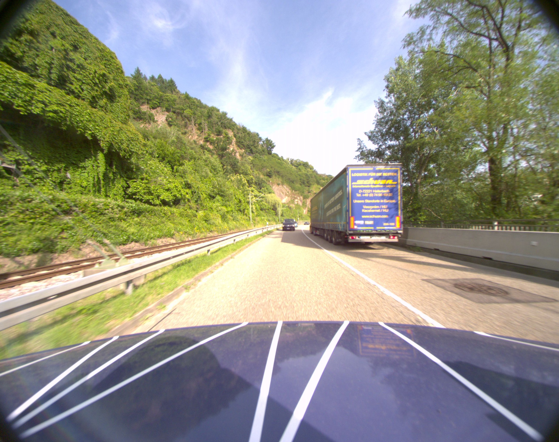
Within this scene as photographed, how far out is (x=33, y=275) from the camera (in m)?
6.34

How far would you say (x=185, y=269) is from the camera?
20.2 ft

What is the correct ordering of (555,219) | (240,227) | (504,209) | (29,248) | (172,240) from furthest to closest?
(240,227)
(172,240)
(504,209)
(29,248)
(555,219)

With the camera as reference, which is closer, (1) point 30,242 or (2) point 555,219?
(2) point 555,219

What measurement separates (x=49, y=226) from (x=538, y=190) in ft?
68.6

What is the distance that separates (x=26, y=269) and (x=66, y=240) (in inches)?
82.3

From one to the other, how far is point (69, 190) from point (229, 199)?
25453 mm

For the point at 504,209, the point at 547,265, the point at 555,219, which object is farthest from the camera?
the point at 504,209

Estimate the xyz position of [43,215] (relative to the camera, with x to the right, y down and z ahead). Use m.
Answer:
(-10.67, -0.34, 8.85)

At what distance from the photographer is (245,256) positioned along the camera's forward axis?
956 centimetres

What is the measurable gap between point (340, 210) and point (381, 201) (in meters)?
2.53

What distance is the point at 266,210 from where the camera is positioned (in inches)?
3066

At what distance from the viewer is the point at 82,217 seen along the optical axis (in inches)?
415

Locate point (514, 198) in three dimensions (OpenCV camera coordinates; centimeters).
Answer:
(967, -100, 811)

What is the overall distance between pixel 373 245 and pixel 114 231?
1399 centimetres

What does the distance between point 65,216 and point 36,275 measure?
16.3 ft

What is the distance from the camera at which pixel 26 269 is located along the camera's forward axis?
7258 mm

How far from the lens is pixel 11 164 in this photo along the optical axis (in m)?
10.8

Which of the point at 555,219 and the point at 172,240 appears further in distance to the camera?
the point at 172,240

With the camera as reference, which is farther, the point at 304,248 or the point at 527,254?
the point at 304,248

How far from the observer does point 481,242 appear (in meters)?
6.36

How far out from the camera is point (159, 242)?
47.1ft

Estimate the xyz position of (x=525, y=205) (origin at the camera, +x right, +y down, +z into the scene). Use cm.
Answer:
(922, -66, 740)
